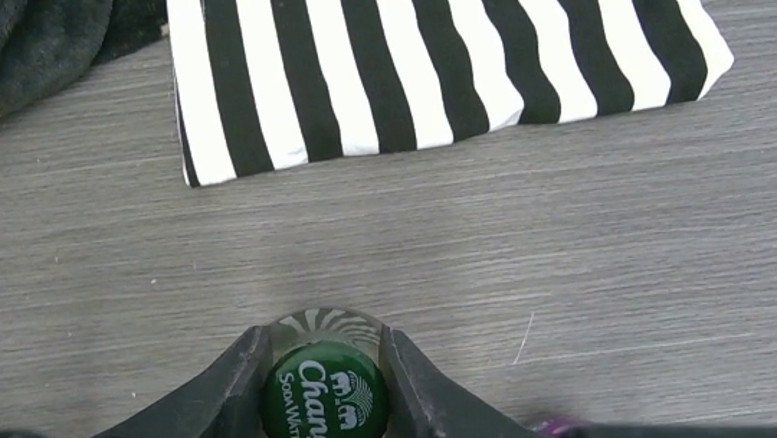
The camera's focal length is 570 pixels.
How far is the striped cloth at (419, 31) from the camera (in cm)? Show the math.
Physical size ≈ 27.6 cm
Edges: (173, 54), (701, 5)
Apparent size = sqrt((701 - 173)^2 + (54 - 5)^2) = 530 px
Depth = focal length * physical size / apparent size = 570 * 27.6 / 530 = 29.7 cm
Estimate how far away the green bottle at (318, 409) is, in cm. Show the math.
Physical size ≈ 2.6 cm
Edges: (262, 409), (387, 409)
Apparent size = 387 - 262 = 125 px
Depth = focal length * physical size / apparent size = 570 * 2.6 / 125 = 11.9 cm
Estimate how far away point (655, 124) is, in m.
0.302
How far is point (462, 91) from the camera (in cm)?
29.0
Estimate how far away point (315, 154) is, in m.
0.293
